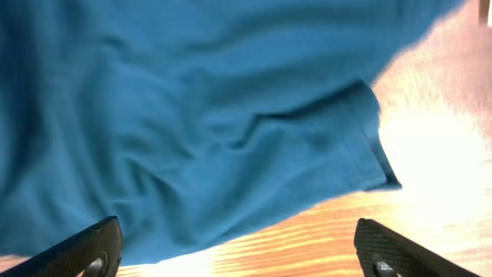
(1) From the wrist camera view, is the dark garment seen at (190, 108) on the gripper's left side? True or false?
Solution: True.
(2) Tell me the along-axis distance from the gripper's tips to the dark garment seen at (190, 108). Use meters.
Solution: About 0.133m along the axis.
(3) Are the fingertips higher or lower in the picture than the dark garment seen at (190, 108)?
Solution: The fingertips are lower in the picture.
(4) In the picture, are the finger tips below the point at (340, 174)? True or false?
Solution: True.
